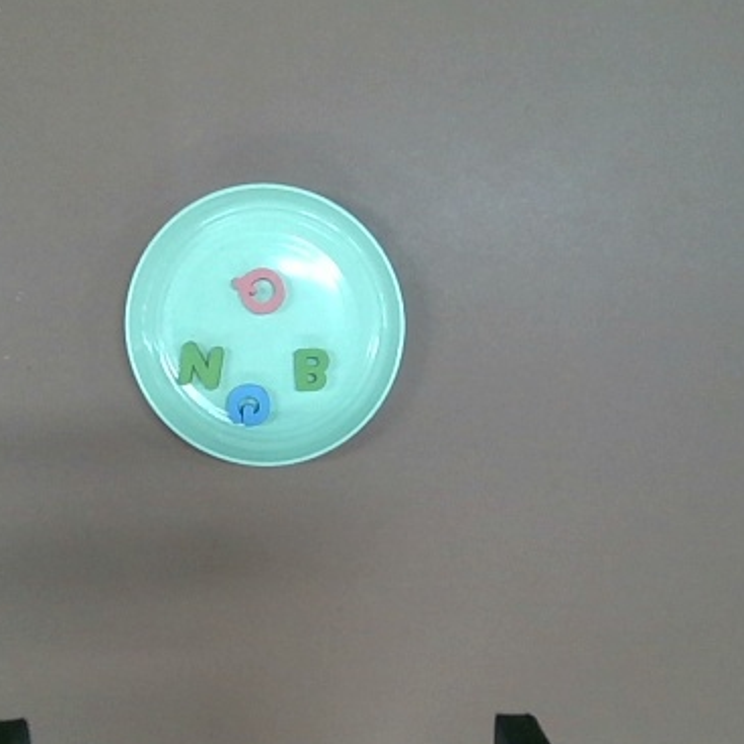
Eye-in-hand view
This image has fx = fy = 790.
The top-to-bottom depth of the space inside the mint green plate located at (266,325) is 2.0 cm.
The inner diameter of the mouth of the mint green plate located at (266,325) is 18.6 cm.
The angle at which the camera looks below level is 84°.
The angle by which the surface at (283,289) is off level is 1°.
